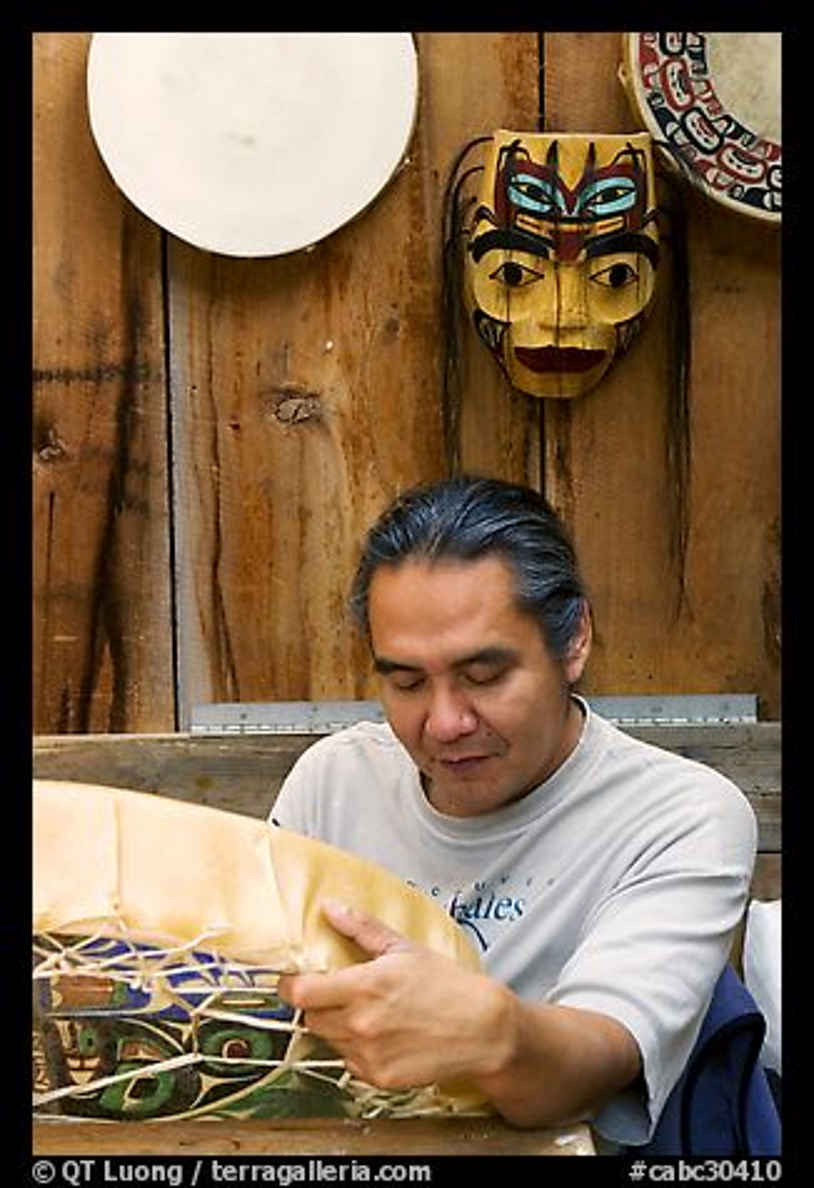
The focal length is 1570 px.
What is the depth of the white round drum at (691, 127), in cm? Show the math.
Opposite edges: (747, 33), (747, 217)
True span ≈ 24.4 cm
Span in the image = 217 - 33 = 184 px
Depth = focal length * true span / span in the image = 1570 * 24.4 / 184 = 208.2 cm
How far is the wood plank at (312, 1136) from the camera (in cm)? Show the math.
Opposite edges: (31, 1136), (589, 1136)
True span ≈ 35.5 cm
Span in the image = 589 - 31 = 558 px
Depth = focal length * true span / span in the image = 1570 * 35.5 / 558 = 99.9 cm
